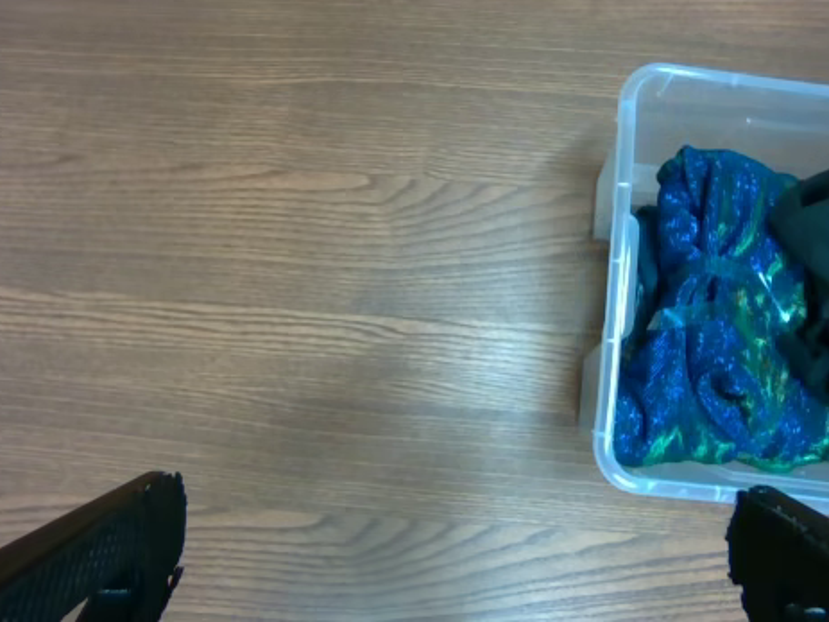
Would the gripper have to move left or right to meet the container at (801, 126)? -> Right.
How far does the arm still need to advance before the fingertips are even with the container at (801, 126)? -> Approximately 366 mm.
